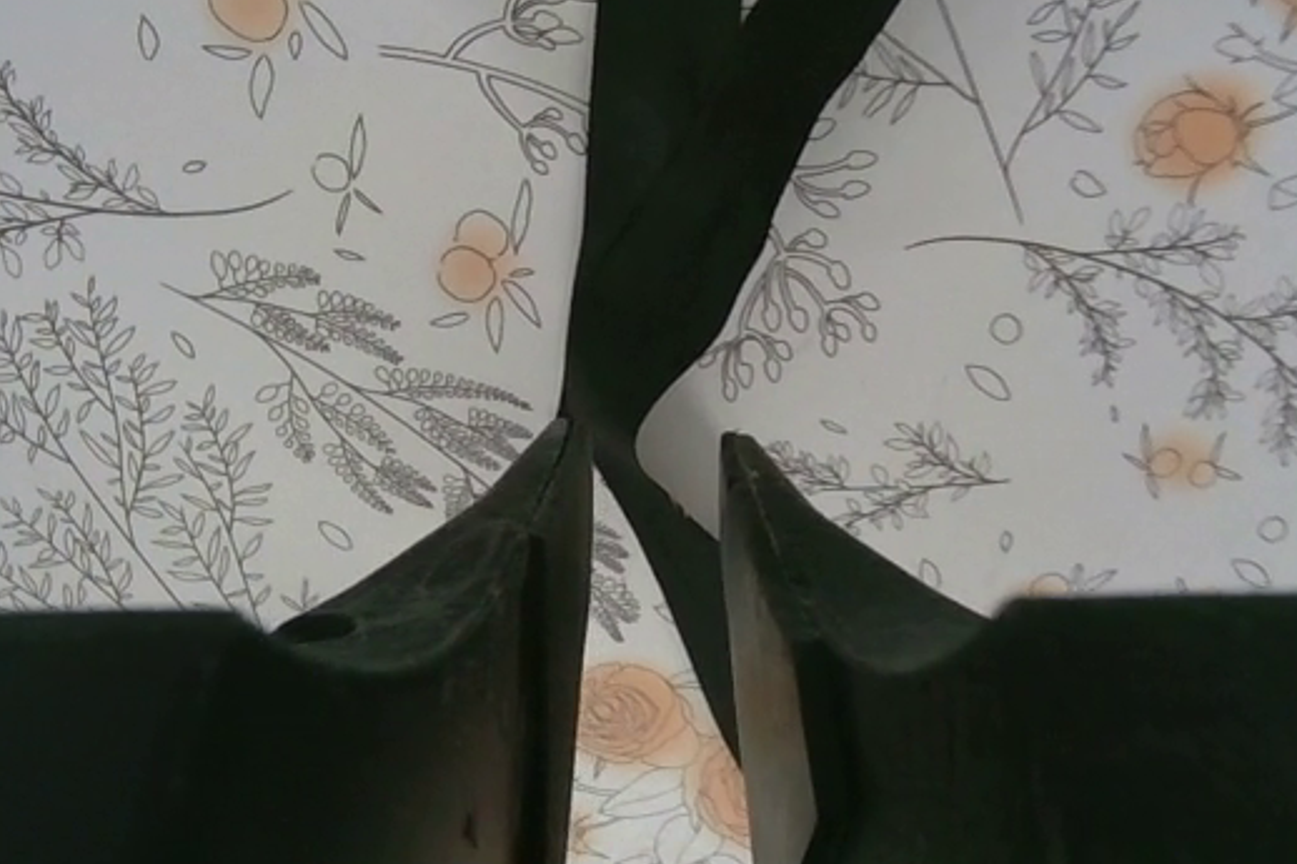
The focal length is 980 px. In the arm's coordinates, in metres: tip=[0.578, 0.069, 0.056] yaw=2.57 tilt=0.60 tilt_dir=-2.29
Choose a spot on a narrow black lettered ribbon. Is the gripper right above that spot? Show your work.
Narrow black lettered ribbon: pixel (712, 96)
Spot straight below the gripper: (633, 367)
Offset right in the picture: about 0.014 m
Offset up in the picture: about 0.049 m
Picture right, in the arm's axes = (cos(yaw), sin(yaw)) = (cos(2.57), sin(2.57)) = (-0.841, 0.541)
Picture up, in the arm's axes = (-sin(yaw), cos(yaw)) = (-0.541, -0.841)
Move = offset right * picture right + offset up * picture up = 0.014 * (-0.841, 0.541) + 0.049 * (-0.541, -0.841) = (-0.038, -0.034) m
Goal = tip + move = (0.578, 0.069) + (-0.038, -0.034) = (0.540, 0.035) m
Length of the move = sqrt((-0.038)^2 + (-0.034)^2) = 0.051 m
Lined up (within 0.02 m)? 0.051 >= 0.02, so no
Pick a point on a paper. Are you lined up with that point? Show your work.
Paper: pixel (1090, 321)
Spot straight below the gripper: (633, 367)
Offset right in the picture: about 0.088 m
Offset up in the picture: about 0.007 m
Picture right, in the arm's axes = (cos(yaw), sin(yaw)) = (cos(2.57), sin(2.57)) = (-0.841, 0.541)
Picture up, in the arm's axes = (-sin(yaw), cos(yaw)) = (-0.541, -0.841)
Move = offset right * picture right + offset up * picture up = 0.088 * (-0.841, 0.541) + 0.007 * (-0.541, -0.841) = (-0.078, 0.042) m
Goal = tip + move = (0.578, 0.069) + (-0.078, 0.042) = (0.500, 0.111) m
Length of the move = sqrt((-0.078)^2 + 0.042^2) = 0.089 m
Lined up (within 0.02 m)? 0.089 >= 0.02, so no
